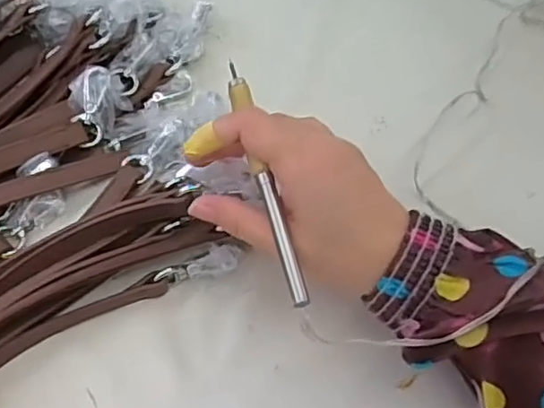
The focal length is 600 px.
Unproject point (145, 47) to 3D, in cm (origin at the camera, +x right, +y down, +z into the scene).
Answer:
(-9.4, -11.5, 44.3)

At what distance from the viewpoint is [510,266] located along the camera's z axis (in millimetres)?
300

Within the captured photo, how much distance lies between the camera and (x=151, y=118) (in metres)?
0.40

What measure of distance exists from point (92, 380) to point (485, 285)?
0.21 metres

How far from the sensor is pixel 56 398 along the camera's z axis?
310mm

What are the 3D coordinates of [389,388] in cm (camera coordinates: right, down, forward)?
(6.2, 10.0, 33.2)

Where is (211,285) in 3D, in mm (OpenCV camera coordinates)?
(-37, 49, 358)

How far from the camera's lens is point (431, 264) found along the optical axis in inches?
11.93

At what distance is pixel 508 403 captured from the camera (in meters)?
0.30

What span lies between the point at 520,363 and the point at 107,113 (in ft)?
0.95

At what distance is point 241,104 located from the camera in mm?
325

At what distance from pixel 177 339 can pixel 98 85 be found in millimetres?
186

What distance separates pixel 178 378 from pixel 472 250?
168 mm

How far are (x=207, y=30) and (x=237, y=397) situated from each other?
30.5 cm

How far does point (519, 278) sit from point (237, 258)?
0.15 m

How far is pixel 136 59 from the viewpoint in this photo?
1.444 ft

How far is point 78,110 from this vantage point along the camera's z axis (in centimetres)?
40.2

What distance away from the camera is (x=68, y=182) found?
1.266 ft
